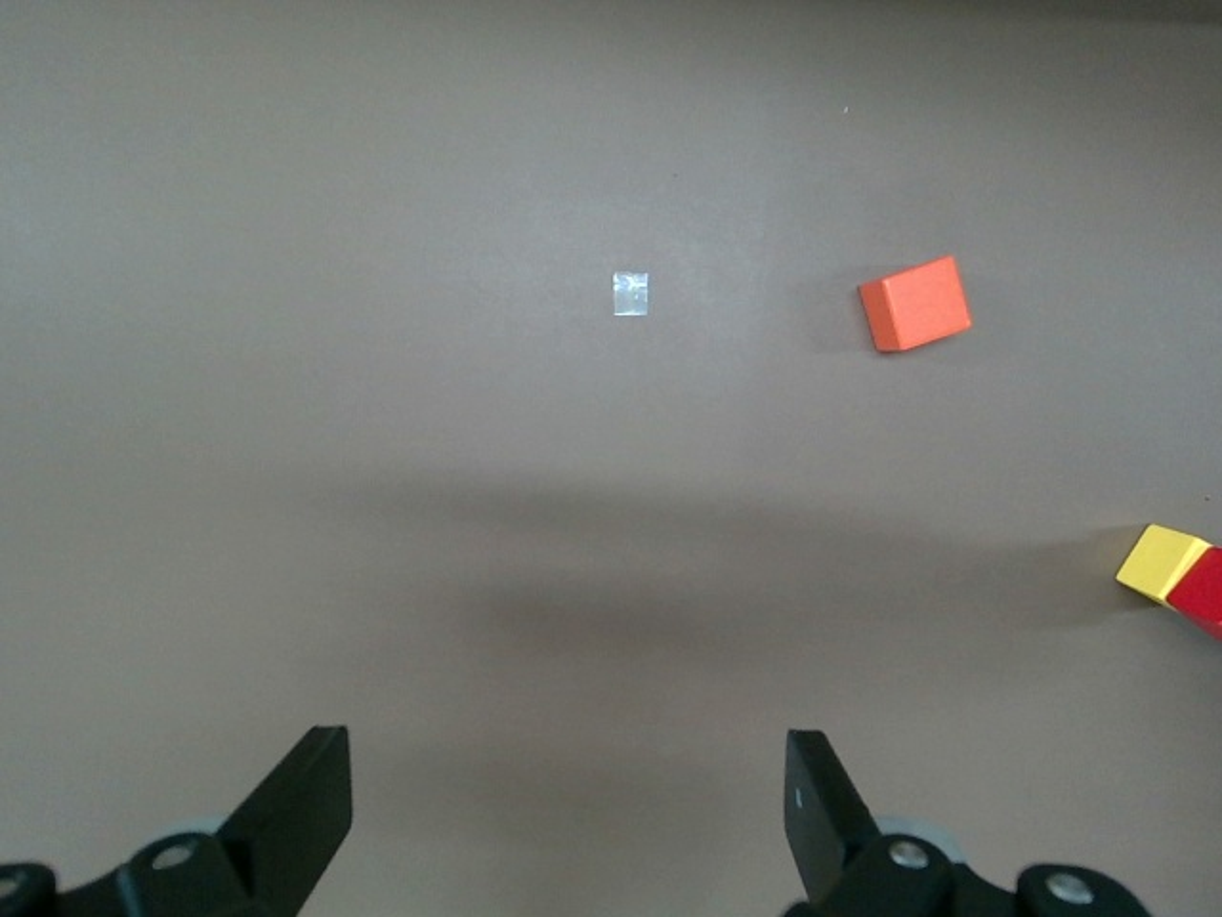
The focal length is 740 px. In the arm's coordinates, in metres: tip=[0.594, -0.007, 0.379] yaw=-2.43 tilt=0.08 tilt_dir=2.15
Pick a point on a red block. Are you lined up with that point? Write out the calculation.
Red block: at (919, 304)
Spot straight below the gripper: (608, 465)
Offset right in the picture ≈ 0.209 m
Offset up in the picture ≈ 0.109 m
Picture right, in the arm's axes = (cos(yaw), sin(yaw)) = (cos(-2.43), sin(-2.43)) = (-0.757, -0.653)
Picture up, in the arm's axes = (-sin(yaw), cos(yaw)) = (0.653, -0.757)
Move = offset right * picture right + offset up * picture up = 0.209 * (-0.757, -0.653) + 0.109 * (0.653, -0.757) = (-0.087, -0.219) m
Goal = tip + move = (0.594, -0.007) + (-0.087, -0.219) = (0.507, -0.226) m
Length of the move = sqrt((-0.087)^2 + (-0.219)^2) = 0.236 m
Lined up (within 0.02 m)? 0.236 >= 0.02, so no
